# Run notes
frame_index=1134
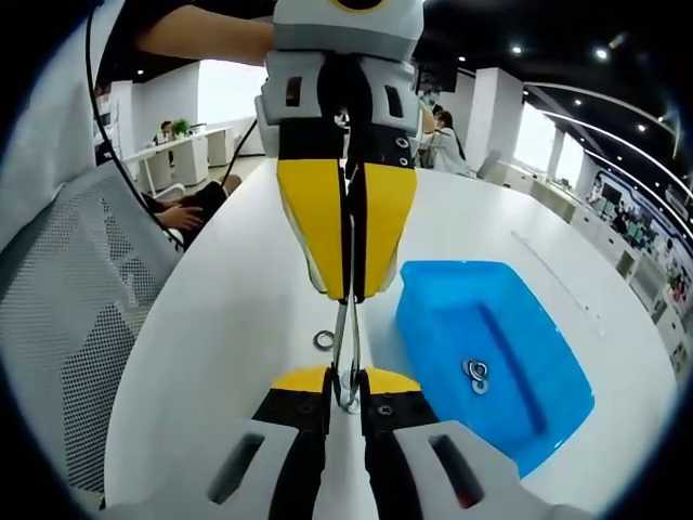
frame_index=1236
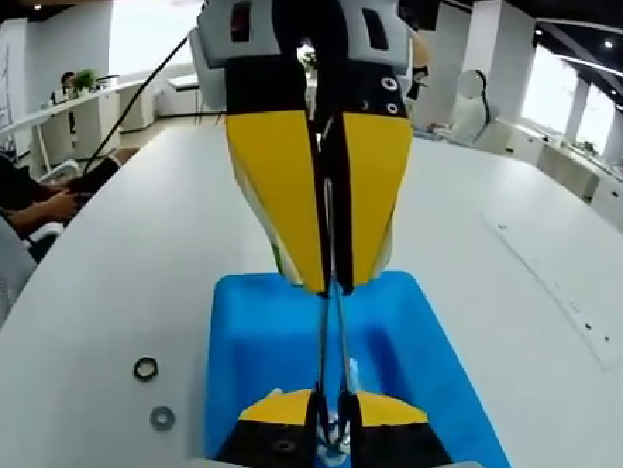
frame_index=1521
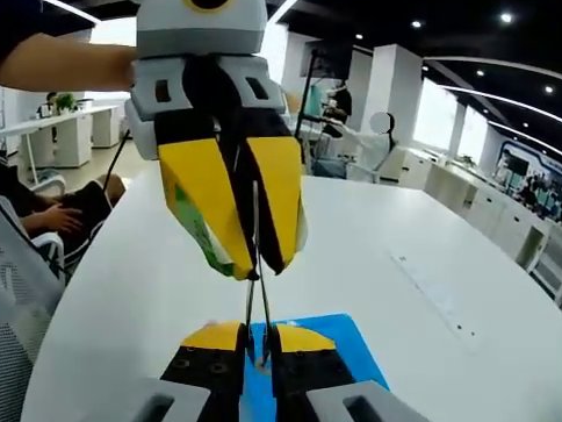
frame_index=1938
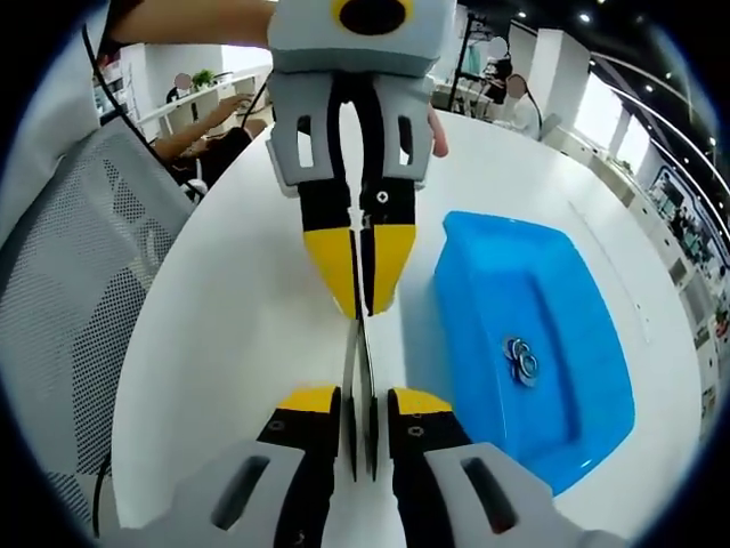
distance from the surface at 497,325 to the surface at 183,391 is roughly 218 mm
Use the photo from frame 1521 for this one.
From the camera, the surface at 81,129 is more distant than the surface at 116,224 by 1931 mm.
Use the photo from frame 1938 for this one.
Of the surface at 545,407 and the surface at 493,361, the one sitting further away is the surface at 545,407.
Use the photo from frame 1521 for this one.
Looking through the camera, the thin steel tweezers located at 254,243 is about 78 mm away.
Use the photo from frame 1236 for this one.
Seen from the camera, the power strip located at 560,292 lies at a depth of 259 mm.
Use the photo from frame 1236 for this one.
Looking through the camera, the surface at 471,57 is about 3265 mm away.
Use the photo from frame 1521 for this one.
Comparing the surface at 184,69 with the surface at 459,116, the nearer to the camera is the surface at 184,69.
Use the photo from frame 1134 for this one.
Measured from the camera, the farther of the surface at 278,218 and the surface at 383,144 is the surface at 278,218.
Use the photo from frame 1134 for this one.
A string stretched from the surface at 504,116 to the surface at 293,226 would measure 4623 mm.
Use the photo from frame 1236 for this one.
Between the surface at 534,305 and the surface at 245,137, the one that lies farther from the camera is the surface at 534,305.
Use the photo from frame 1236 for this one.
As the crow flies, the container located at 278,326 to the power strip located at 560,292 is 325 mm.
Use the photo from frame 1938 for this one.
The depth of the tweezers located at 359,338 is 143 mm.
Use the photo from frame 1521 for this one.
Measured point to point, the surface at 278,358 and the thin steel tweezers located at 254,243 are 43 mm apart.
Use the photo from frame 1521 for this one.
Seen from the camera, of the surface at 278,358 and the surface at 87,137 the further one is the surface at 87,137.
